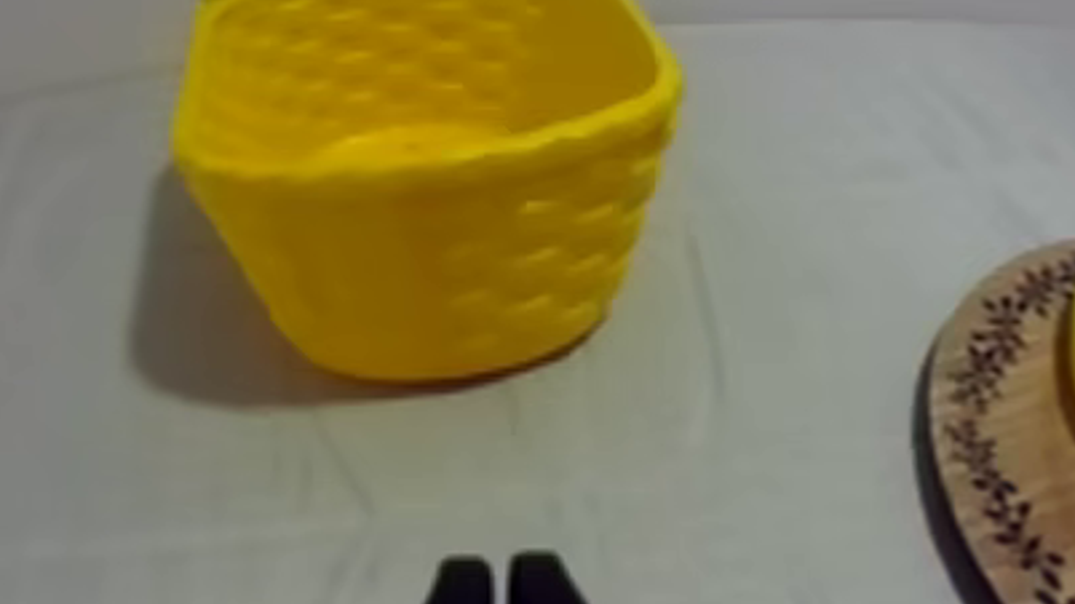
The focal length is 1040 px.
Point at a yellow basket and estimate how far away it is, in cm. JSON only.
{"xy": [437, 84], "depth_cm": 53.9}
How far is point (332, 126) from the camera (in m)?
0.530
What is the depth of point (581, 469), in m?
0.393
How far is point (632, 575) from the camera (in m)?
0.353
